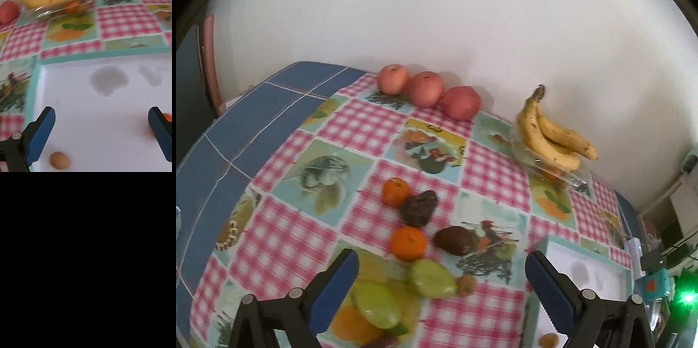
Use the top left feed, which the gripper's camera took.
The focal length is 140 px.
**Question:** What depth would a depth sensor at the camera report for the surface at <17, 58>? Answer in a sentence.
**Answer:** Its depth is about 0.265 meters.

**Question:** What depth would a depth sensor at the camera report for the small brown nut @ <60, 160>? Answer in a sentence.
**Answer:** Its depth is about 0.151 meters.

**Question:** What depth would a depth sensor at the camera report for the surface at <164, 105>? Answer in a sentence.
**Answer:** Its depth is about 0.170 meters.

